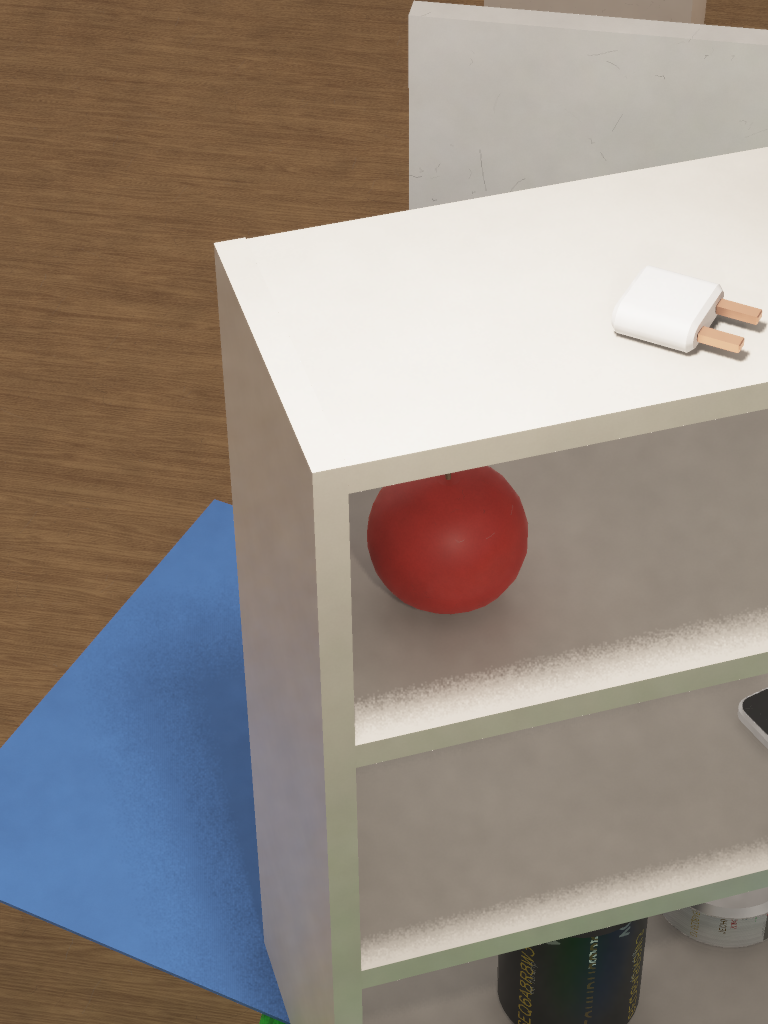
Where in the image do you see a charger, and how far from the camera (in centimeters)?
(678, 311), 93.8 centimeters

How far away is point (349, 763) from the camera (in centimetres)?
100.2

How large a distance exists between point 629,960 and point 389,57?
7.677 feet

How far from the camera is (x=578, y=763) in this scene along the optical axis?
1205mm

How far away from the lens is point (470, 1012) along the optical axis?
1281 mm

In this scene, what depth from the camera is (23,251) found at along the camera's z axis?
299.2cm

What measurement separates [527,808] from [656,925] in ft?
0.623

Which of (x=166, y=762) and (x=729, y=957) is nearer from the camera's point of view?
(x=729, y=957)

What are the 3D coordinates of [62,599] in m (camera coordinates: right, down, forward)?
(-0.357, 0.097, 2.483)

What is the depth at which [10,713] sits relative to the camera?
2.353 m

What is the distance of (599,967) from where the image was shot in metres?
1.211

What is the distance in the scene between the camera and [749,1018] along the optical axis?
4.185 feet

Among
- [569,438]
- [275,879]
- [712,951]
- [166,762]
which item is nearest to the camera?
[569,438]

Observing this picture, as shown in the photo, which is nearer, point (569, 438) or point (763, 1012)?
point (569, 438)

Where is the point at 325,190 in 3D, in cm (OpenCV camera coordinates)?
(-8.1, -44.5, 309.6)

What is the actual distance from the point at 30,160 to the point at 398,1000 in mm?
2092

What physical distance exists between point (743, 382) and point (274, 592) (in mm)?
245

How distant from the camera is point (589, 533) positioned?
1.101m
